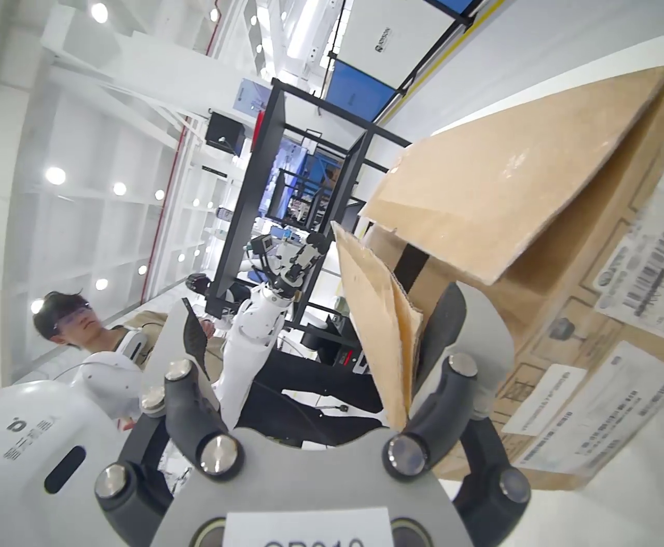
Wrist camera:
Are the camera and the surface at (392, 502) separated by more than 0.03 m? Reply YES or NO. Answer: YES
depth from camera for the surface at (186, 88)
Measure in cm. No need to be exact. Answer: It's roughly 337 cm from the lens.
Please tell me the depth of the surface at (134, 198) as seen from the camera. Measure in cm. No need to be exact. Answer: Looks like 506 cm.
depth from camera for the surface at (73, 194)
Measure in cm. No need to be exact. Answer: It's about 378 cm away.
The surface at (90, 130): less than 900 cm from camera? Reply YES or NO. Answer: YES
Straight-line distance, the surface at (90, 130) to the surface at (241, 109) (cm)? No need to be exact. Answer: That's roughly 255 cm.
